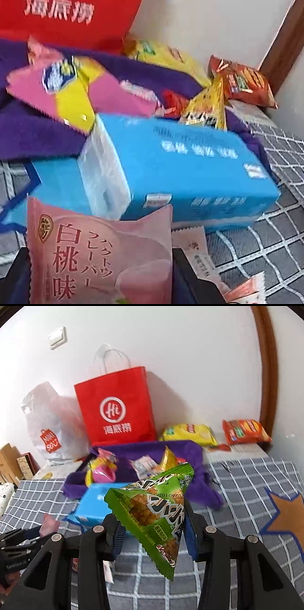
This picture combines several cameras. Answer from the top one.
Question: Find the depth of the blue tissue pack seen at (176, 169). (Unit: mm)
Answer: About 196 mm

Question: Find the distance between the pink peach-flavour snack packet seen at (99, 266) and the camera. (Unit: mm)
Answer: About 103 mm

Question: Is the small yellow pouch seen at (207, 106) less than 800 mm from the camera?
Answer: Yes

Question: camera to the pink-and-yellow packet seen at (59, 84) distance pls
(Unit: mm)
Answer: About 225 mm

